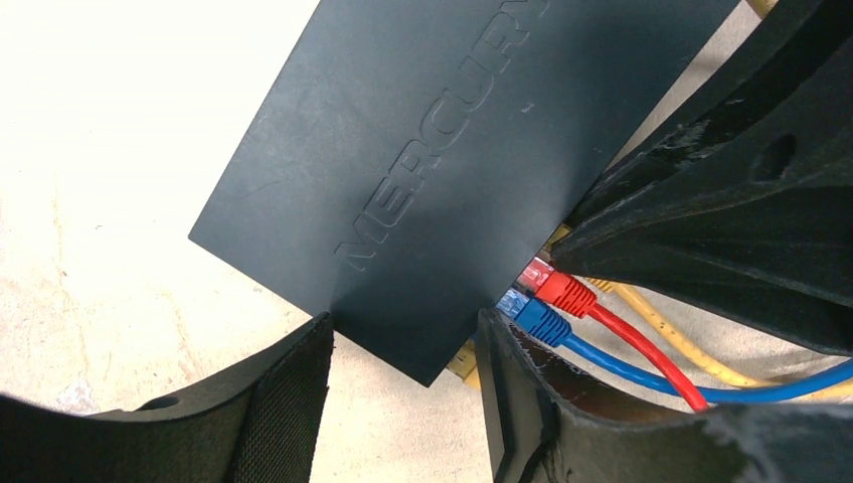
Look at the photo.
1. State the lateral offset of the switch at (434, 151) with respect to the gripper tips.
8 millimetres to the right
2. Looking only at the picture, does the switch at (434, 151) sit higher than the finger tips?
yes
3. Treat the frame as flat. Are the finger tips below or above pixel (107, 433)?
above
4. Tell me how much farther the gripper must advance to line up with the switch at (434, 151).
32 millimetres
